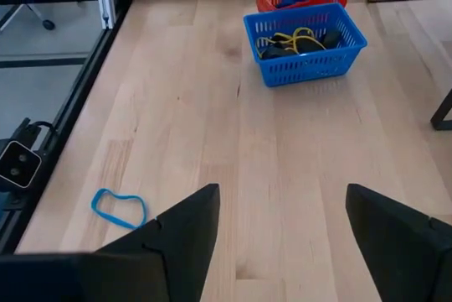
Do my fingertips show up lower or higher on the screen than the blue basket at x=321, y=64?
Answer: lower
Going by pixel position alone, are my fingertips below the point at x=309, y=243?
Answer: no
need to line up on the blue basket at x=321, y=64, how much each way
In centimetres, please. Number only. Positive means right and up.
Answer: 7.1, 3.4
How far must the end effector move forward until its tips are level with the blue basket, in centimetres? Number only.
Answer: 29.9
